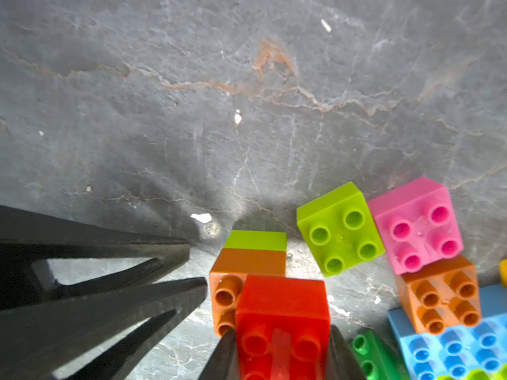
> If this image were rotated a full 360 degrees, on which side of the lime brick located at (x=243, y=239) would the orange brick located at (x=439, y=291) be, right or left? Return JSON.
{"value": "right"}
> Pushing it away from the image centre, which direction does the orange brick located at (x=439, y=291) go: right or left? Return JSON.
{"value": "right"}
> From the camera's view, to sweep the longer blue brick located at (x=464, y=349) away from the gripper, do you sweep to the right? Return JSON.
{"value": "yes"}
> Pick the item nearer the photo's left edge: the longer blue brick located at (x=464, y=349) or the lime brick located at (x=243, y=239)? Return JSON.
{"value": "the lime brick"}
> Suppose the image is a map with north at the top. Is the longer blue brick located at (x=464, y=349) north of the lime brick located at (x=243, y=239)? Return JSON.
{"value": "no"}
